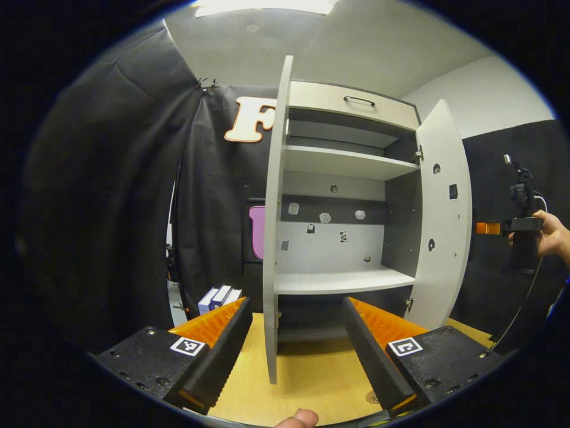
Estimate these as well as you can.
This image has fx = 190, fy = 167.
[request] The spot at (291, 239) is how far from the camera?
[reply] Approx. 75.9 cm
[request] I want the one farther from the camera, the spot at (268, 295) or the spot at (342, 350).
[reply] The spot at (342, 350)
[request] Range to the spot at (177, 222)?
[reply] Approx. 74.3 cm
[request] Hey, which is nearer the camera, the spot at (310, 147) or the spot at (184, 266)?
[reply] The spot at (310, 147)
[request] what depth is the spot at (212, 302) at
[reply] Approx. 49.4 cm
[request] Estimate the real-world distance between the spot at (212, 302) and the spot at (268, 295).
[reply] Approx. 38.0 cm
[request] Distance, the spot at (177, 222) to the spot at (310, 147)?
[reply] Approx. 64.4 cm
